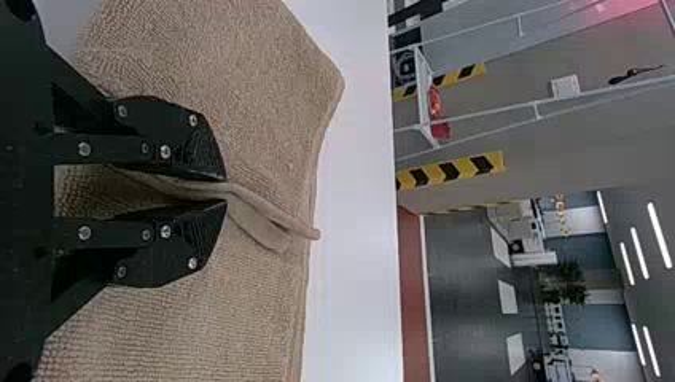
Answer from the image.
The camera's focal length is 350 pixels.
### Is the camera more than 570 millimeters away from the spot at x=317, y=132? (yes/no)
No.

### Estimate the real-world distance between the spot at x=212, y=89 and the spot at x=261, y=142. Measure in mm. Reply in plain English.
Around 49 millimeters, point to point.

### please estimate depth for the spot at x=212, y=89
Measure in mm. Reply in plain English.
Depth: 224 millimeters.

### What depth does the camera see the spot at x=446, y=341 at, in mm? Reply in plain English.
Its depth is about 3126 millimeters.

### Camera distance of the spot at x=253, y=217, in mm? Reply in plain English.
Approximately 231 millimeters.

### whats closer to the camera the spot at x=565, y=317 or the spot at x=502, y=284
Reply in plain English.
The spot at x=502, y=284 is closest.

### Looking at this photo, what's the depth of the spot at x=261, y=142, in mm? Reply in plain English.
Estimated at 253 millimeters.

